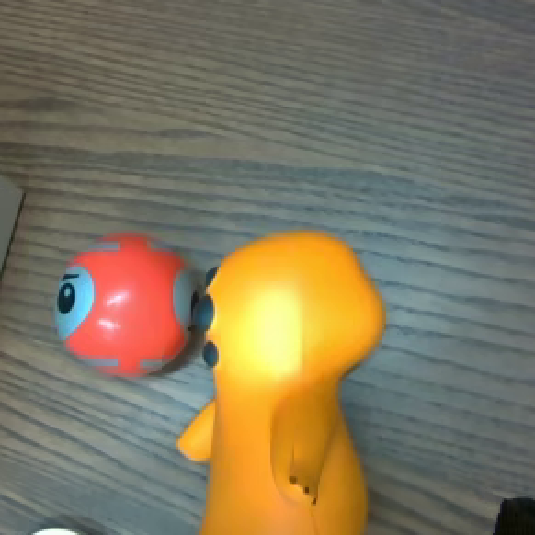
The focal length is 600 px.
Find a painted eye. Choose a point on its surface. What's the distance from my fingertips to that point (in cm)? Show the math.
Where the fingertips would meet: pixel (199, 534), depth ≈ 9.5 cm
Painted eye: pixel (78, 287), depth ≈ 22.8 cm
Forward = object depth - fingertip depth = 22.8 - 9.5 = 13.3 cm
Right of the fingertips ≈ -4.6 cm
Down from the fingertips ≈ -4.5 cm
Straight-line distance = √(forward² + right² + down²) = √(13.3² + (-4.6)² + (-4.5)²) = 14.8 cm
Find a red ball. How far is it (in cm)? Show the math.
Location: (125, 287)
Opposite edges: (112, 374), (135, 236)
Size in the image = √((135 - 112)² + (374 - 236)²) = 140 px
Real size ≈ 5.5 cm
Distance from the camera = focal length · real size / size in the image = 600 · 5.5 / 140 = 23.6 cm
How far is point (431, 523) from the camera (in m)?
0.247
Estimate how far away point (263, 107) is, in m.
0.283
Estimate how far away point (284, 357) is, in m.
0.205
